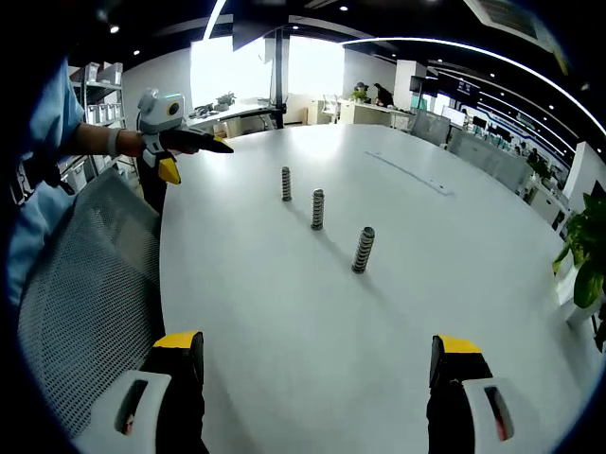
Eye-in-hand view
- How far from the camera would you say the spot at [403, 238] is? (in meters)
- Estimated at 0.276m.
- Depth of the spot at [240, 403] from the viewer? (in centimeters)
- It's about 11.9cm away.
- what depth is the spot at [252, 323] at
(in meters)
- Depth: 0.178m.
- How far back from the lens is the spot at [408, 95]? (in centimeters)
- Its depth is about 359.7cm.
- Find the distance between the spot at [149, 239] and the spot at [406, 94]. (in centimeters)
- Somewhere around 566.9cm.
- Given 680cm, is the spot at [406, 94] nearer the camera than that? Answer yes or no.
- yes
